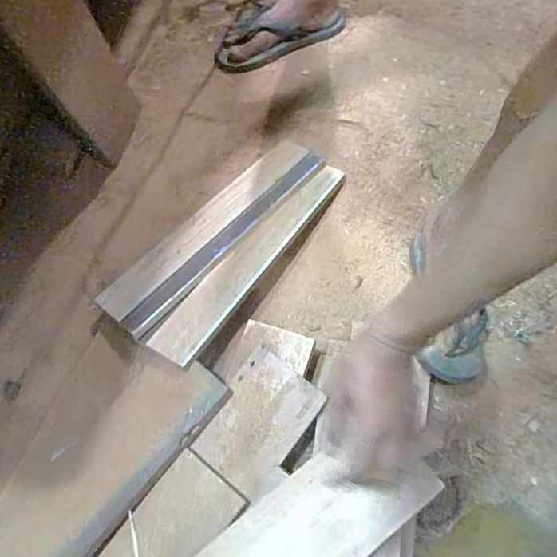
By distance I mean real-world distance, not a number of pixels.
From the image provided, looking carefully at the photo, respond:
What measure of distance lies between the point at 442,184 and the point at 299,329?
376mm

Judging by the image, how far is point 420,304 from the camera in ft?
1.377

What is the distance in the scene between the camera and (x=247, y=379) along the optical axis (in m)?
0.677

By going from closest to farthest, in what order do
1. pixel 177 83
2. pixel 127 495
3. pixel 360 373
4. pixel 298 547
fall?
pixel 360 373 → pixel 298 547 → pixel 127 495 → pixel 177 83

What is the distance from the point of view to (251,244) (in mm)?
783

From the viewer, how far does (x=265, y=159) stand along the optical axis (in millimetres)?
877

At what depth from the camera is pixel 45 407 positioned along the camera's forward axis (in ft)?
2.342

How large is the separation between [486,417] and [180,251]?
54.9 centimetres

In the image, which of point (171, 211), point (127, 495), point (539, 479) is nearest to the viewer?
point (127, 495)

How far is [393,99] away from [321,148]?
0.187 metres

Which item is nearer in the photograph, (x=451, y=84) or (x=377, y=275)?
(x=377, y=275)

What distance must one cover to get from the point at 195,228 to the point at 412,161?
1.380 ft

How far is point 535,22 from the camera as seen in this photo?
3.306 ft

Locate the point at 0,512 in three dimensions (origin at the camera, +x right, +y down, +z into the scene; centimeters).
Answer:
(-37.1, 31.3, 64.0)

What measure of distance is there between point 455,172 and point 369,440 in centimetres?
61.1

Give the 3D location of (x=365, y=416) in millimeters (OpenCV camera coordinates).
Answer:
(79, 125, 435)

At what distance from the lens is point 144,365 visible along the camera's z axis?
0.719 metres

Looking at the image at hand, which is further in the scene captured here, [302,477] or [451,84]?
[451,84]

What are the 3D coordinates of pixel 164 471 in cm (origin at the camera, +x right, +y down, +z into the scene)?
(-14.7, 24.9, 62.0)

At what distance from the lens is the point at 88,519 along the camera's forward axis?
24.08 inches

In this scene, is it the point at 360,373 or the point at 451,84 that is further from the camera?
the point at 451,84

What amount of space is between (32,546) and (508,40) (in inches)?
47.87

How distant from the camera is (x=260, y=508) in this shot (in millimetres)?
586
